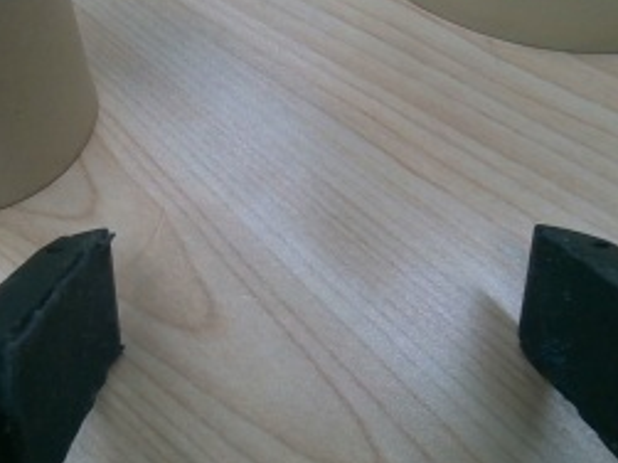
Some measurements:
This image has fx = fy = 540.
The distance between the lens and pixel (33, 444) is 5.9 cm.
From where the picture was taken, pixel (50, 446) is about 6.4 cm away.
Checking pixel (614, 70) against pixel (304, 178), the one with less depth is pixel (304, 178).
